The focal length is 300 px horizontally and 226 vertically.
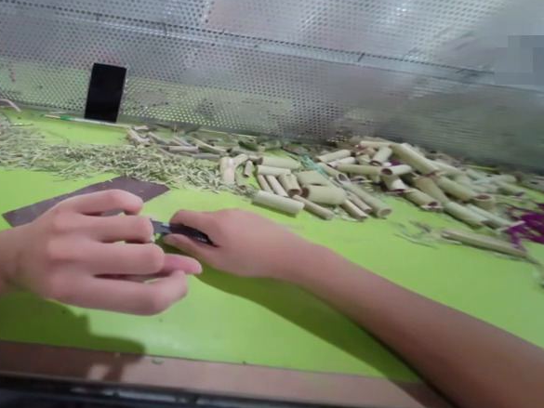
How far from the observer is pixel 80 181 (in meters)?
0.363

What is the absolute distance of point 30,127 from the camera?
1.441 ft

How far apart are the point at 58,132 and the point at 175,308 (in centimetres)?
46.1

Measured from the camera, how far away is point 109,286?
0.138 metres

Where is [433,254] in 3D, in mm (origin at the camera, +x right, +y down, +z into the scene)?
(191, 80, 535)

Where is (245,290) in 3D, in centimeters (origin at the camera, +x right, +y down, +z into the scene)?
(-2.8, 11.0, 32.6)

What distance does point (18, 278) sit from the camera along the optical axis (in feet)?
0.521

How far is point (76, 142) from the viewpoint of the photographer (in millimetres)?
442

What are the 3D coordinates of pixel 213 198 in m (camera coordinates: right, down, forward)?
(-0.081, -0.008, 0.455)

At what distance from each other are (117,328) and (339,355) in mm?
180

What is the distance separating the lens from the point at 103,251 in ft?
0.462

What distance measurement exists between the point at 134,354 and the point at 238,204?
29.1 cm

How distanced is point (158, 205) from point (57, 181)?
6.02 inches

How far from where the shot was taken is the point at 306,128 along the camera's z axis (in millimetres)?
883

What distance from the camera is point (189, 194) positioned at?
43.8cm

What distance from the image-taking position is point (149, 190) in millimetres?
409
